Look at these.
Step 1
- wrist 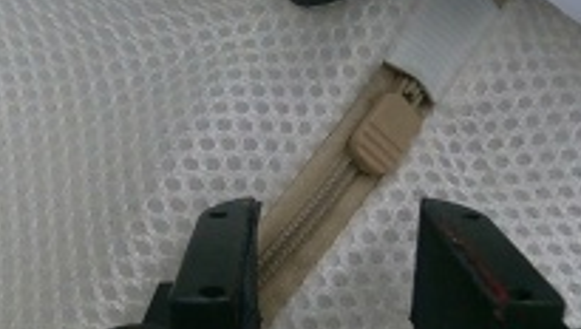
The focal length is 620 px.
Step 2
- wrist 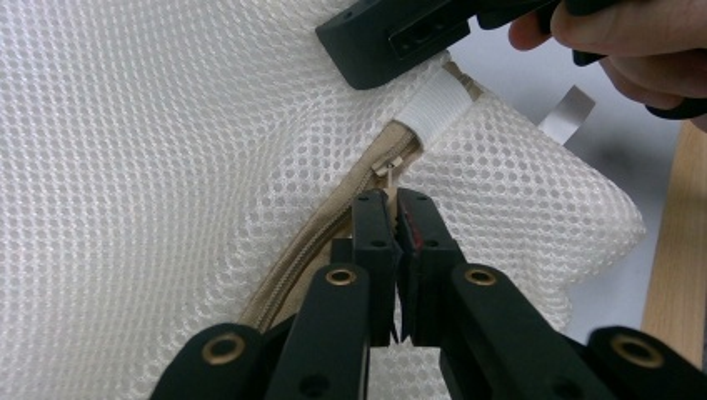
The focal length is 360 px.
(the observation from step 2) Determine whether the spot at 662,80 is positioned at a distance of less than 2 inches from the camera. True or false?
false

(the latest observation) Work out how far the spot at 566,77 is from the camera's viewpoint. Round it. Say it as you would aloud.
nine inches

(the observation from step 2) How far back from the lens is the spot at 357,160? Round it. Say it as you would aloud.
five inches

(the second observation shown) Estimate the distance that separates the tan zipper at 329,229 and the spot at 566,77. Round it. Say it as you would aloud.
eight inches

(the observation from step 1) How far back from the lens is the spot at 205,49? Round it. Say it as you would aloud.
five inches

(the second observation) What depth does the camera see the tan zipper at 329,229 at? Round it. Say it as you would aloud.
five inches

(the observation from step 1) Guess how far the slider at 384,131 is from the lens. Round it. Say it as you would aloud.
five inches

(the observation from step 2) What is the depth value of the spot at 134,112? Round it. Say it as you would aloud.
six inches

